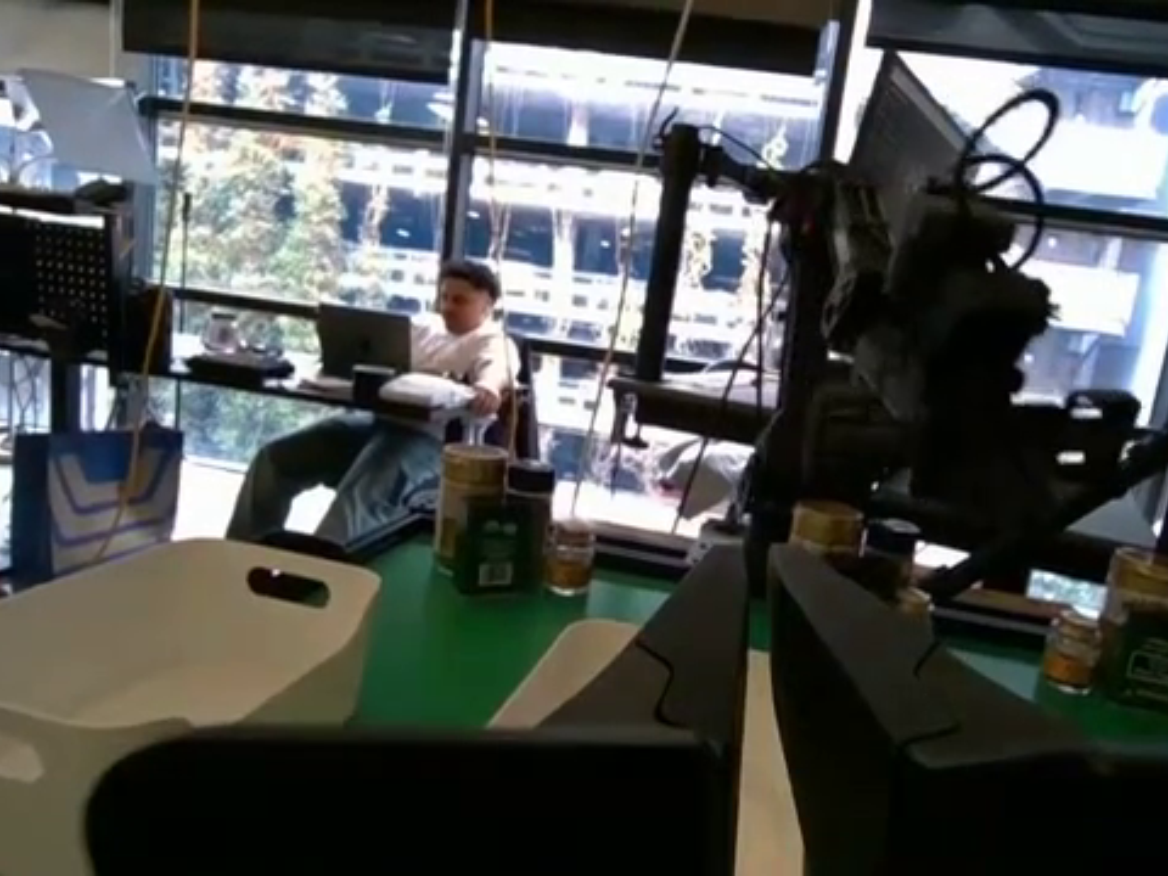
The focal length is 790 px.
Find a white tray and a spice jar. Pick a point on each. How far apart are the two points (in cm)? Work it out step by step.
White tray: pixel (137, 653), depth ≈ 46.0 cm
Spice jar: pixel (1074, 646), depth ≈ 64.6 cm
Offset in the image plane ≈ 65.1 cm
Depth offset = 64.6 - 46.0 = 18.6 cm
Total distance = √(offset in the image plane² + depth offset²) = √(65.1² + 18.6²) = 67.7 cm
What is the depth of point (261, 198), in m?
3.136
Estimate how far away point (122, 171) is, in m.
2.775
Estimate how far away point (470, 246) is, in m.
3.099
